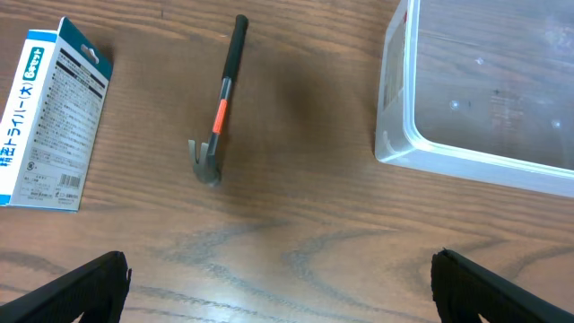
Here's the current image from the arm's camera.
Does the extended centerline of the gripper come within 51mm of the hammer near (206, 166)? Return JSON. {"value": false}
